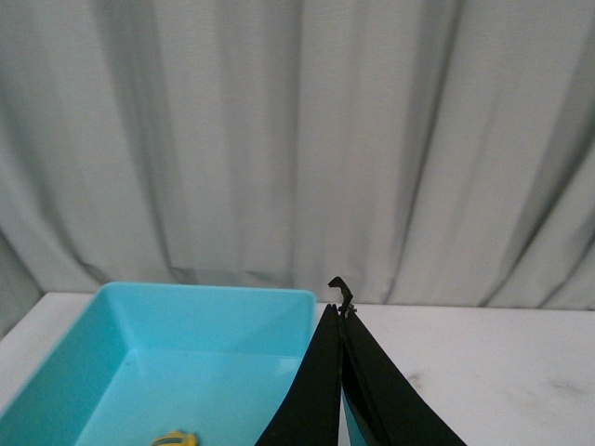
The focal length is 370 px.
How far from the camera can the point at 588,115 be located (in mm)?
366

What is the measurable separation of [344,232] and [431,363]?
0.642ft

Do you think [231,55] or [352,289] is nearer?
[231,55]

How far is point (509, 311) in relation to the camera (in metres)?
0.531

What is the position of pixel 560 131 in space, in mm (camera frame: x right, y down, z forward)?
(267, -98, 373)

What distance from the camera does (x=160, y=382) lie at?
43.1cm

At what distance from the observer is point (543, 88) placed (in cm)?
33.1

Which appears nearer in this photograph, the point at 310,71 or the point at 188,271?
the point at 310,71

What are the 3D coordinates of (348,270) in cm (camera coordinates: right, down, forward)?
(6.8, 5.6, 49.3)

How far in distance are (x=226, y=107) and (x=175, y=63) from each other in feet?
0.196

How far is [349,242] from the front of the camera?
459 mm

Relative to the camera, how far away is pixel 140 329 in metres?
0.454

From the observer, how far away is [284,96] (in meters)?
0.366

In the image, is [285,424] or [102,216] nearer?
[285,424]

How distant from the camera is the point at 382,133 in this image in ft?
1.222

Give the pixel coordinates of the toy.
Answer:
[176, 439]

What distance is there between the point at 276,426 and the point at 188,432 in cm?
38.1

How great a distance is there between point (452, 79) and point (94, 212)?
42.4 cm
